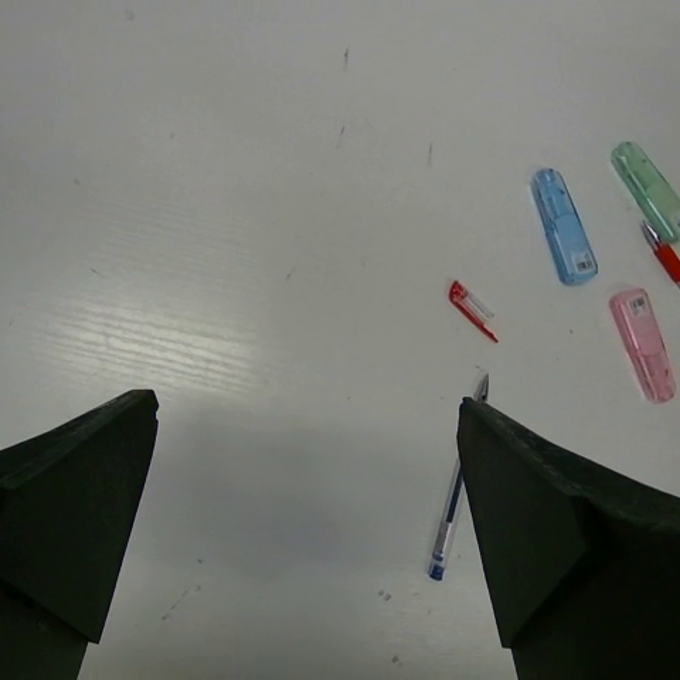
The side offset from the fingertips to the blue pen @ (449, 516) works out to 3.4 inches right.
The lateral correction needed for the red pen @ (673, 265) is to the right.
The forward distance from the fingertips along the tool axis to the blue pen @ (449, 516) is 2.5 inches.
